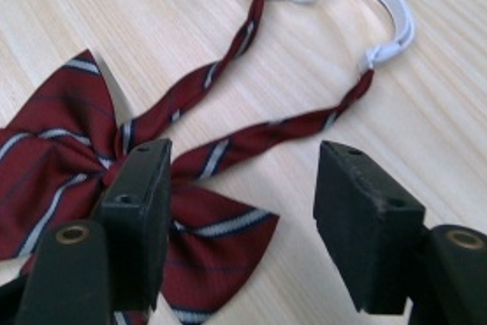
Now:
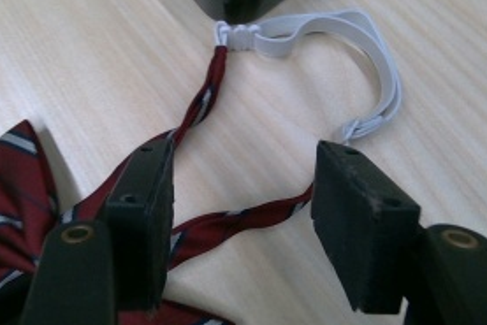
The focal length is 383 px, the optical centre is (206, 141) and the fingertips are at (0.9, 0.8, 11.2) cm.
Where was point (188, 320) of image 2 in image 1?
[236, 209]
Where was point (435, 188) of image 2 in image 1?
[444, 107]
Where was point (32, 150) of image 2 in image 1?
[96, 71]
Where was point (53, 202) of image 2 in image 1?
[113, 116]
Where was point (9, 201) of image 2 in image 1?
[72, 116]
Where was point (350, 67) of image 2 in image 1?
[368, 13]
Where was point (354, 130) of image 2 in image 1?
[375, 54]
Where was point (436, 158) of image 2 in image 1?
[444, 84]
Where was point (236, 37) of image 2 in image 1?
out of view
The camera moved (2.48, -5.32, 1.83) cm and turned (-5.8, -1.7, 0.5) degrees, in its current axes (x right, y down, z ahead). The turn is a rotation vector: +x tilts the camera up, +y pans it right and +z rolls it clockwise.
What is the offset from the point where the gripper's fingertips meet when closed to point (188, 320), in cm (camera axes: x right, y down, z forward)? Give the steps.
In image 1: (236, 209)
Lens distortion: small
Without the rotation = (236, 209) rotated by (5.8, 1.7, -0.5) degrees = (247, 169)
Shift in y = 169 − 320 = -151 px
Pixels from centre = 169 − 141 = 28 px
Depth = (focal length × move down − pixels from centre × move ahead) / shift = (383 × (-5.32) − 28 × 1.83) / (-151) = (-2037.56 − 51.24) / (-151) = -2088.8 / (-151) = 13.8 cm
Right of the camera = (x − centre x) × depth / focal length = (188 − 206) × 13.8 / 383 = -0.6 cm
Down from the camera = (y − centre y) × depth / focal length = (320 − 141) × 13.8 / 383 = 6.4 cm
Offset = (right, down, depth) − fingertips = (-0.6, 6.4, 13.8) − (0.9, 0.8, 11.2) = (-1.5, 5.6, 2.6) cm
Between the fingers? no
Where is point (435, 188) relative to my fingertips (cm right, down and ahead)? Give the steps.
In image 1: (444, 107)
Lens distortion: small
Without the rotation = (444, 107) rotated by (5.8, 1.7, -0.5) degrees = (463, 64)
Shift in y = 64 − 188 = -124 px
Pixels from centre = 64 − 141 = -77 px
Depth = (focal length × move down − pixels from centre × move ahead) / shift = (383 × (-5.32) − (-77) × 1.83) / (-124) = (-2037.56 − (-140.91)) / (-124) = -1896.65 / (-124) = 15.3 cm
Right of the camera = (x − centre x) × depth / focal length = (435 − 206) × 15.3 / 383 = 9.1 cm
Down from the camera = (y − centre y) × depth / focal length = (188 − 141) × 15.3 / 383 = 1.9 cm
Offset = (right, down, depth) − fingertips = (9.1, 1.9, 15.3) − (0.9, 0.8, 11.2) = (8.2, 1.1, 4.1) cm
Between the fingers? no
